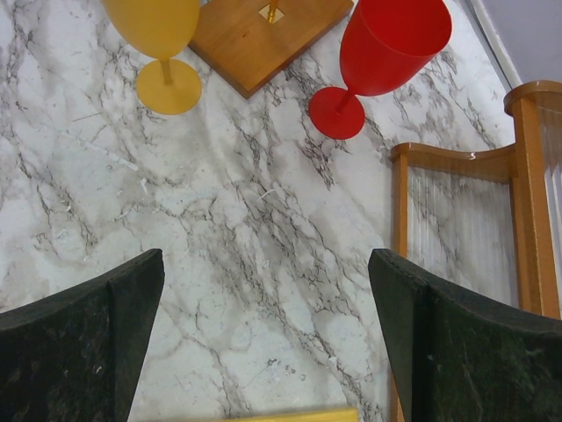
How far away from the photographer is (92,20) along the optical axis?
1.341 ft

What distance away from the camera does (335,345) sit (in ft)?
1.21

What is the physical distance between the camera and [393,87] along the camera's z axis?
0.32m

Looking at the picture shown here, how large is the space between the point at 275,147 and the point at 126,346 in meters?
0.33

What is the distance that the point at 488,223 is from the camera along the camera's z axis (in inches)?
17.49

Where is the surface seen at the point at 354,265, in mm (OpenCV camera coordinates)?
(82, 61, 395)

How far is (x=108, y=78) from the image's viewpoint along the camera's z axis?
0.39 metres

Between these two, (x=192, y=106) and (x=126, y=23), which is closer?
(x=126, y=23)

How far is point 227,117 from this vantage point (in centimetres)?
41.1

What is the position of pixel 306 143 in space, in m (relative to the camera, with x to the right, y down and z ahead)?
(0.030, -0.084, 0.423)

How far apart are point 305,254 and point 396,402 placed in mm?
178

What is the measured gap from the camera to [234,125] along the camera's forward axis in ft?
1.34

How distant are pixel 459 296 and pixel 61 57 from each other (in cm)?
46.7

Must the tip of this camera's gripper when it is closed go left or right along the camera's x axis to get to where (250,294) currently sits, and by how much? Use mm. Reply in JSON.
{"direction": "left", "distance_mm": 27}

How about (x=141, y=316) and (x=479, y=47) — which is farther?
(x=479, y=47)

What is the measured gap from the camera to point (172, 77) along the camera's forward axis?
404 mm

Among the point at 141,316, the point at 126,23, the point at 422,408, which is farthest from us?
the point at 126,23

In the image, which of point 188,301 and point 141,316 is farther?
point 188,301

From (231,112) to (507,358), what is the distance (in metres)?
0.39

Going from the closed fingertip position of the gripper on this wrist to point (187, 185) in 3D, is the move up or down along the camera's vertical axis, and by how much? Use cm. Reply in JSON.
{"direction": "up", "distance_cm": 4.8}

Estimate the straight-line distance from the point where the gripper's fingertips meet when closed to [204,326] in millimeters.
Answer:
232

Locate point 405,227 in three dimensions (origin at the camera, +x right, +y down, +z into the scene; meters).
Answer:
(0.138, 0.017, 0.390)

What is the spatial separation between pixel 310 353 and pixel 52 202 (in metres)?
0.31

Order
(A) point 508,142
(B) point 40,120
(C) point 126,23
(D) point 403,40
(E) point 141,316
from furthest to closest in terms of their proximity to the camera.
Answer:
(A) point 508,142
(B) point 40,120
(D) point 403,40
(C) point 126,23
(E) point 141,316

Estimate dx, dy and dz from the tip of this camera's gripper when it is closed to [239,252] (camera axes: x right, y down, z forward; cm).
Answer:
(-4.0, 2.5, 22.4)

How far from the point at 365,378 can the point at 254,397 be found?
0.12m

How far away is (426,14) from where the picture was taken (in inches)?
11.95
